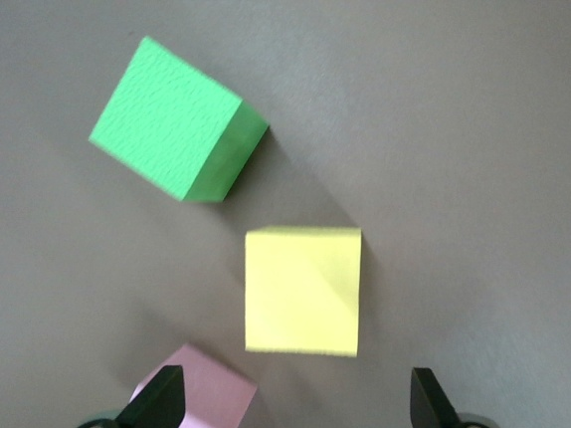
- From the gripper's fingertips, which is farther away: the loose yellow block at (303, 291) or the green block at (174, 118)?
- The green block.
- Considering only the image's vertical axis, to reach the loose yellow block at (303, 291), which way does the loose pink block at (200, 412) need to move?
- Up.
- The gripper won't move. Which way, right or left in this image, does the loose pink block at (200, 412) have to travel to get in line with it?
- Right.
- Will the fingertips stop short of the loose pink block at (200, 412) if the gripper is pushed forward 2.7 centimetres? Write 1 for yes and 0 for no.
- 1
